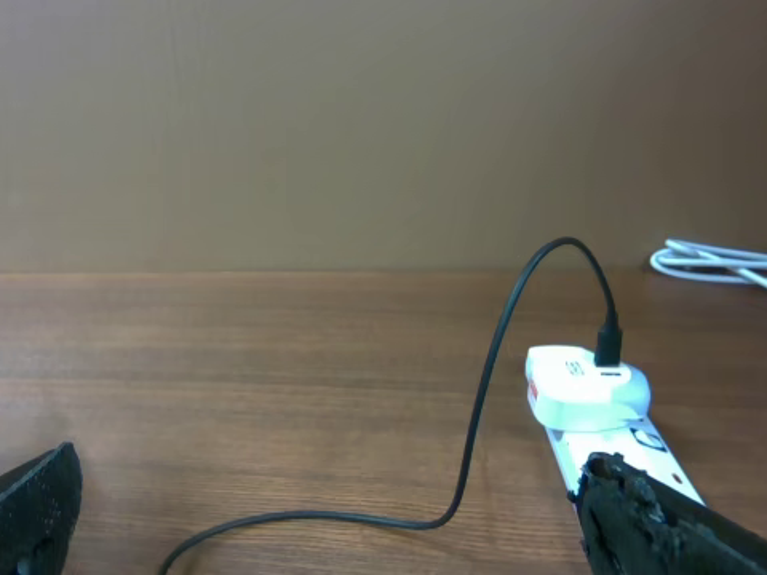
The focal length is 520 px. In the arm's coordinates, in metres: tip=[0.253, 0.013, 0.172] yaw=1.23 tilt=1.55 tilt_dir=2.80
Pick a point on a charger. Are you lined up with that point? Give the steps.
Charger: at (478, 424)
Where the gripper would land if lowered straight down: below the image
Gap right in the image ~ 0.091 m
Gap up in the image ~ 0.202 m
Image right, in the arm's axes = (cos(yaw), sin(yaw)) = (cos(1.23), sin(1.23)) = (0.334, 0.942)
Image up, in the arm's axes = (-sin(yaw), cos(yaw)) = (-0.942, 0.334)
Move = gap right * image right + gap up * image up = 0.091 * (0.334, 0.942) + 0.202 * (-0.942, 0.334) = (-0.160, 0.153) m
New position = tip + move = (0.253, 0.013) + (-0.160, 0.153) = (0.093, 0.166) m
Length of the move = sqrt((-0.160)**2 + 0.153**2) = 0.221 m
Lined up (within 0.02 m)? 0.221 >= 0.02, so no
